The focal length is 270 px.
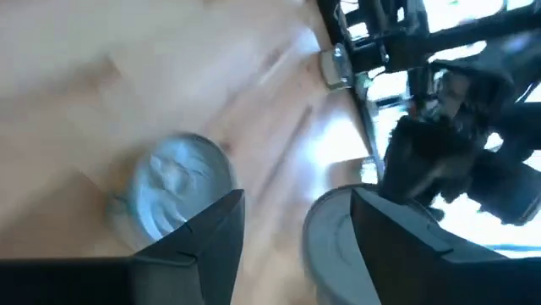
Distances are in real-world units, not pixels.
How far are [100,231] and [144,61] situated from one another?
124mm

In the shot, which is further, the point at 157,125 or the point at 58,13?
the point at 157,125

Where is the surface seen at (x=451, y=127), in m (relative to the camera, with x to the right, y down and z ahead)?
(0.132, -0.020, 0.206)

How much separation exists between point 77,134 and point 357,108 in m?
0.620

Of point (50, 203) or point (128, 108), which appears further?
point (128, 108)

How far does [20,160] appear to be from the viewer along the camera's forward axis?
138mm

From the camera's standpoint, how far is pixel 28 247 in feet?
0.444

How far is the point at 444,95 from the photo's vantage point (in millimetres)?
210

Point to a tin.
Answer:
(333, 241)

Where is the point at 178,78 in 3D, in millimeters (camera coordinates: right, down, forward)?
(-82, -64, 232)

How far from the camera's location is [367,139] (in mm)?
726

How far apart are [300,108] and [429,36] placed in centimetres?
30.0

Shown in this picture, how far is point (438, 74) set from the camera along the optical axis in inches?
8.22

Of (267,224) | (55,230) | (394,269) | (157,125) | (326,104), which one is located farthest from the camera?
(326,104)

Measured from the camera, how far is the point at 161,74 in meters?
0.217

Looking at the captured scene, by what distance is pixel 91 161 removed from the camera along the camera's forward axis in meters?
0.165

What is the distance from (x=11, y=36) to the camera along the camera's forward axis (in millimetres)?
143
